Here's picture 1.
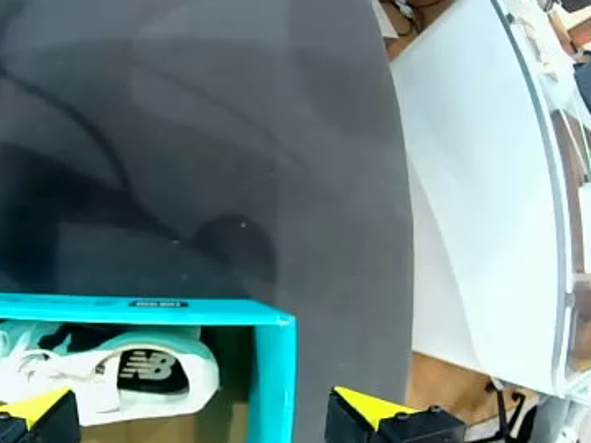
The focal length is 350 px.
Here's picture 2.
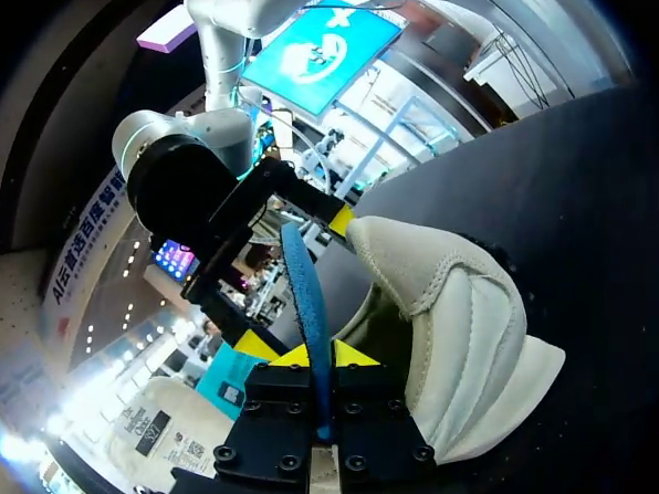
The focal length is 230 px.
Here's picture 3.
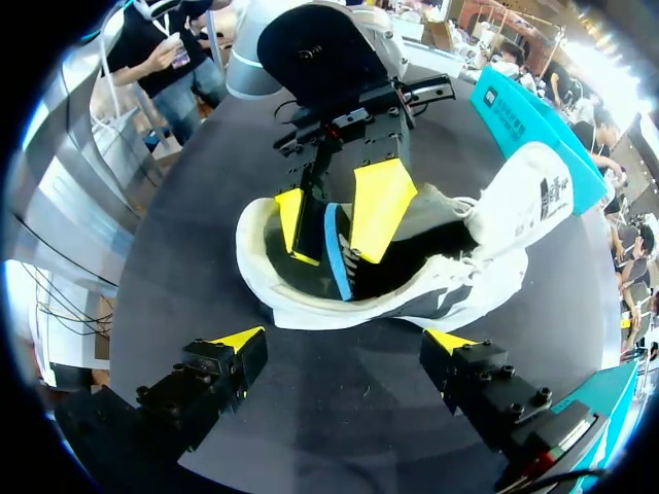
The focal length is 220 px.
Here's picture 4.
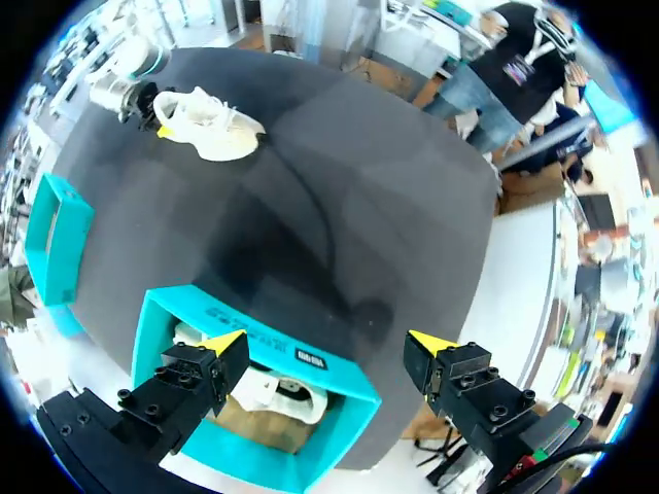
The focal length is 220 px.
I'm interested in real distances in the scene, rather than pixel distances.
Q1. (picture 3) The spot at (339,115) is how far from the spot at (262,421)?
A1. approx. 0.264m

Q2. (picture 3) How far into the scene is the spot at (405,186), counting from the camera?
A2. approx. 0.088m

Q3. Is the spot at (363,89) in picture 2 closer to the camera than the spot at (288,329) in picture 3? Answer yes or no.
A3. no

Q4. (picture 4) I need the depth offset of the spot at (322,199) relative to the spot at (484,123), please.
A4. approx. -0.260m

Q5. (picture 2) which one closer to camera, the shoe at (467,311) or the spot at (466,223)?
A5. the shoe at (467,311)

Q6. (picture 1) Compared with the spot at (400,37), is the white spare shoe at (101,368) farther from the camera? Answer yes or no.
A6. no

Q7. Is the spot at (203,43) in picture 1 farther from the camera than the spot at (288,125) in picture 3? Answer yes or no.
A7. yes

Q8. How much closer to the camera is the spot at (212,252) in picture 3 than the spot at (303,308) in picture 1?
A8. 0.204m

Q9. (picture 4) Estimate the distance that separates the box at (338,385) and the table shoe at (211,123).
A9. approx. 0.478m

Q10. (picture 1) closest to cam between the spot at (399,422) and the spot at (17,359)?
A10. the spot at (399,422)

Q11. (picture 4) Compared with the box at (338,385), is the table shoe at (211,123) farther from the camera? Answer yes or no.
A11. yes

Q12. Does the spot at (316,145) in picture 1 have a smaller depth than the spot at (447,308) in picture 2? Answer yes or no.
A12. no

